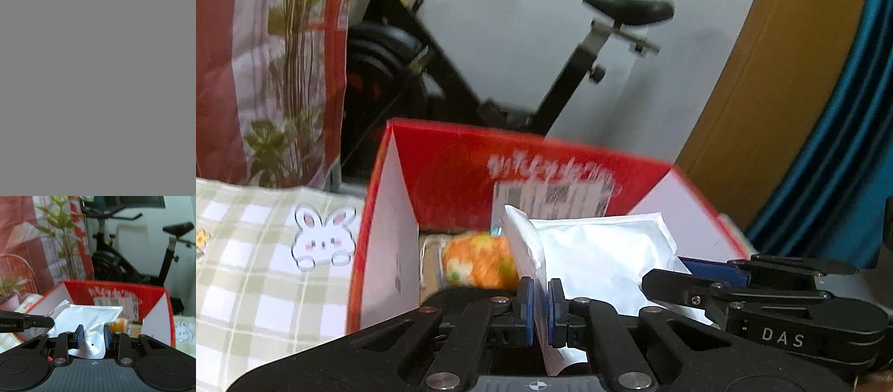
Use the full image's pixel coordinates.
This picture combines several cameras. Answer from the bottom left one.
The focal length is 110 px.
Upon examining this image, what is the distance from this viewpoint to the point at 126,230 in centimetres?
99.3

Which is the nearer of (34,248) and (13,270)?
(13,270)

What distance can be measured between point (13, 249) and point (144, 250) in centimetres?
107.9

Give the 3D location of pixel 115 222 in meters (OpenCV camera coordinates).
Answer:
(0.189, -0.763, 1.016)

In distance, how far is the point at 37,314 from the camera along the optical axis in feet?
0.852

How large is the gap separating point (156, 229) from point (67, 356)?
1145mm

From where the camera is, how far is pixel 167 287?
3.371 ft

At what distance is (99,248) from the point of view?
3.188 ft

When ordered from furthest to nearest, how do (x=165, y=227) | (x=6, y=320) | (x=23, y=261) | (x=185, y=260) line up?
1. (x=185, y=260)
2. (x=165, y=227)
3. (x=23, y=261)
4. (x=6, y=320)

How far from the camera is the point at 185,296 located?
3.032 feet

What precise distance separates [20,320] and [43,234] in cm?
65.8

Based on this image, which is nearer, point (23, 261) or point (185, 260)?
point (23, 261)

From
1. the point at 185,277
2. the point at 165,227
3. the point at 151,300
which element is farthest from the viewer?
the point at 185,277

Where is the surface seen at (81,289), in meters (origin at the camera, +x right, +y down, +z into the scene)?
(-0.048, -0.015, 0.339)

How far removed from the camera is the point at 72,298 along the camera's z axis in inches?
14.79

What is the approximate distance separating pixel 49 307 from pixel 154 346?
0.946 feet

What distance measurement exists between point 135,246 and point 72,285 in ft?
3.090

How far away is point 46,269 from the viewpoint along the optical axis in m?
0.658

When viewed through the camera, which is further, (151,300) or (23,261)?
(23,261)

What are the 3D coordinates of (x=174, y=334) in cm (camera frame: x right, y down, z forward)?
(11.5, 5.7, 13.1)

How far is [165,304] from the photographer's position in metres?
0.209

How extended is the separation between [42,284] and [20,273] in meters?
0.177

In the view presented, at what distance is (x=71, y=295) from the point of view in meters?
0.371
